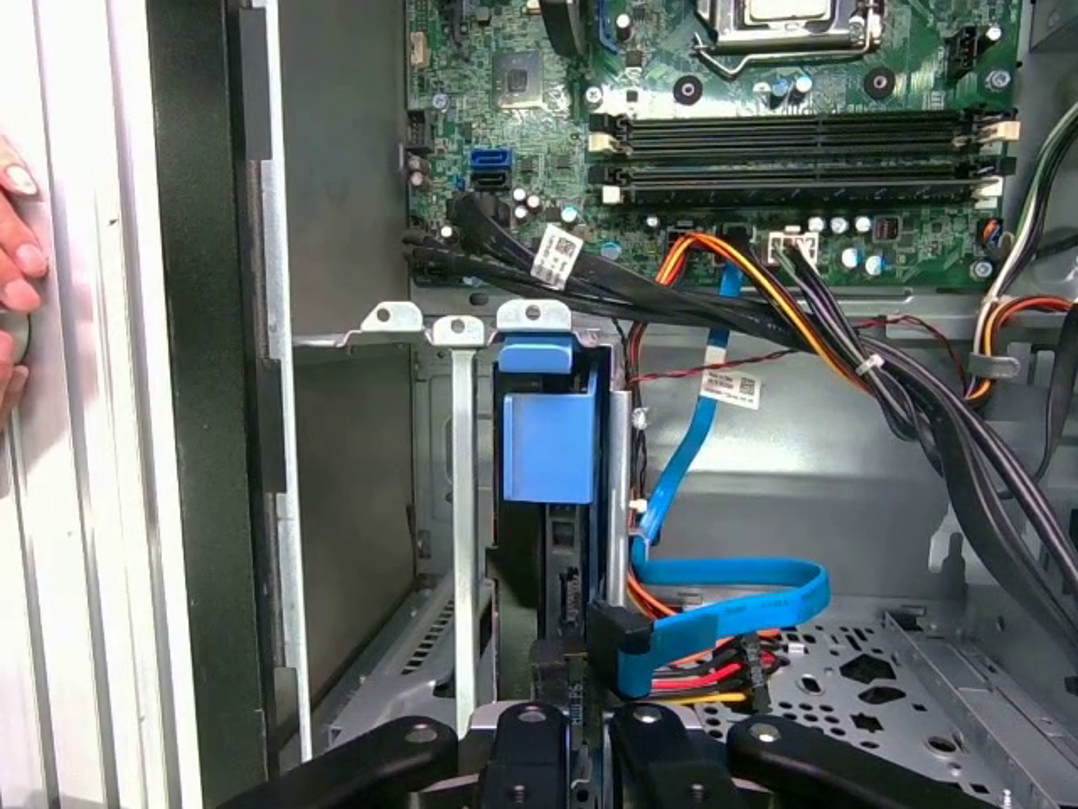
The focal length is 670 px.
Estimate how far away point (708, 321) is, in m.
0.24
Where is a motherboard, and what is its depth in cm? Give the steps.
Position in the image: (839, 127)
Endpoints: (406, 144), (1008, 144)
Size in pixels = 1008 - 406 = 602 px
Actual size ~ 23.8 cm
Distance from the camera = focal length * actual size / size in pixels = 670 * 23.8 / 602 = 26.5 cm
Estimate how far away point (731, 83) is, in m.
0.27
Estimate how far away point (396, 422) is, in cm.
30.0
